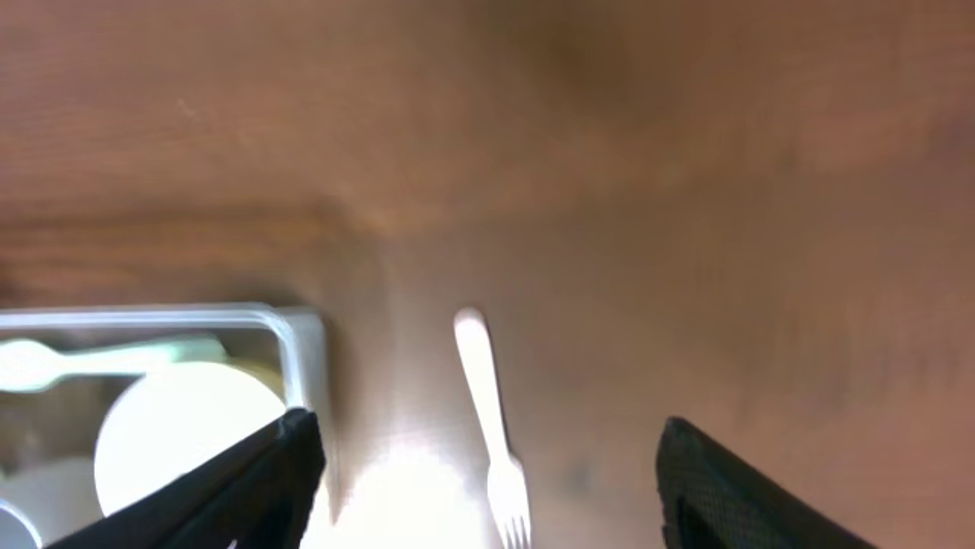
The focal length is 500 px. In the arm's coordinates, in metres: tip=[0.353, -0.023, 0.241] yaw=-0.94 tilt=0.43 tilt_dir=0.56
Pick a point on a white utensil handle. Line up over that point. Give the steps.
White utensil handle: at (473, 336)
Spot straight below the gripper: (473, 323)
Error right in the image ≈ 0.000 m
Error up in the image ≈ -0.009 m
Image right, in the arm's axes = (cos(yaw), sin(yaw)) = (cos(-0.94), sin(-0.94)) = (0.590, -0.808)
Image up, in the arm's axes = (-sin(yaw), cos(yaw)) = (0.808, 0.590)
Move = error right × image right + error up × image up = 0.000 × (0.590, -0.808) + (-0.009) × (0.808, 0.590) = (-0.007, -0.005) m
Goal = tip + move = (0.353, -0.023) + (-0.007, -0.005) = (0.346, -0.028) m
Distance to move = √((-0.007)² + (-0.005)²) = 0.009 m
Lined up before moving (within 0.02 m)? 0.009 < 0.02, so yes
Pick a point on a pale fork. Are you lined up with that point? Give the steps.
Pale fork: at (506, 473)
Spot straight below the gripper: (473, 323)
Error right in the image ≈ 0.025 m
Error up in the image ≈ -0.107 m
Image right, in the arm's axes = (cos(yaw), sin(yaw)) = (cos(-0.94), sin(-0.94)) = (0.590, -0.808)
Image up, in the arm's axes = (-sin(yaw), cos(yaw)) = (0.808, 0.590)
Move = error right × image right + error up × image up = 0.025 × (0.590, -0.808) + (-0.107) × (0.808, 0.590) = (-0.072, -0.083) m
Goal = tip + move = (0.353, -0.023) + (-0.072, -0.083) = (0.281, -0.106) m
Distance to move = √((-0.072)² + (-0.083)²) = 0.110 m
Lined up (within 0.02 m)? 0.110 ≥ 0.02, so no
